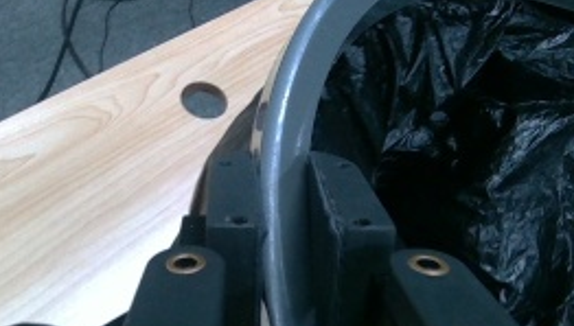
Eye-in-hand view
Query: Give the depth of the bag at pixel <542, 158> relative to the camera.
Result: 218 millimetres
Query: What's nearer the camera in this picture, point <290, 82> or point <55, 294>?
Result: point <290, 82>
Query: I want to know how far point <568, 64> is from the camera.
Result: 216 millimetres
Query: How far back from the lens is point <318, 173>?
Result: 100 millimetres
Query: Estimate the depth separation of point <77, 62> relative to point <391, 246>.
Result: 1171 millimetres
Query: Compute the depth of point <136, 152> in camera coordinates.
Result: 438 millimetres
Query: How far off is point <55, 294> from the bag at pixel <542, 158>?
Result: 333 millimetres
